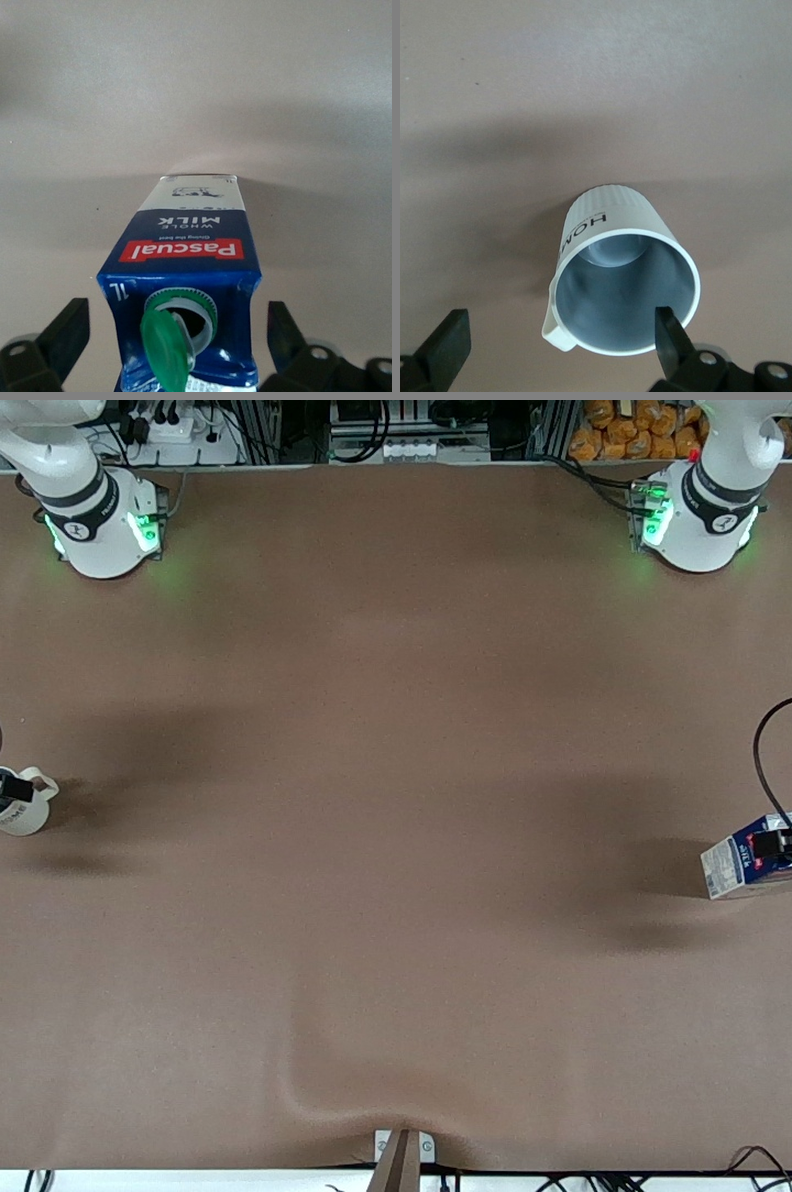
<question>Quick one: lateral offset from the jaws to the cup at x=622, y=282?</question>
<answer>42 mm to the right.</answer>
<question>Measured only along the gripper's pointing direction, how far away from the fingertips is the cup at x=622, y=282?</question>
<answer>83 mm.</answer>
